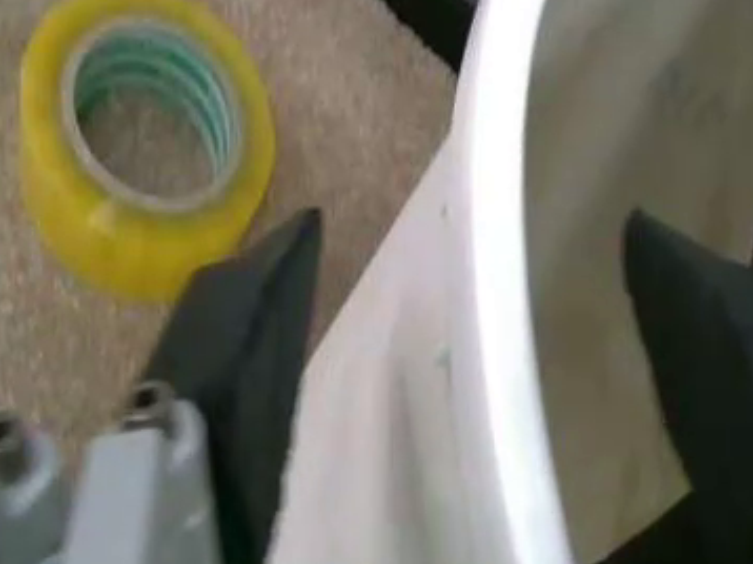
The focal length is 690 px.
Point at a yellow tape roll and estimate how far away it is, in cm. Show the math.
Position in the image: (120, 32)
Edges: (22, 142), (274, 142)
Size in the image = 274 − 22 = 252 px
True size ≈ 12.4 cm
Depth = focal length × true size / size in the image = 690 × 12.4 / 252 = 34.0 cm
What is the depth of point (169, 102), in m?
0.404
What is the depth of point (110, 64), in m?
0.374
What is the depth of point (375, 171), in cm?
46.5
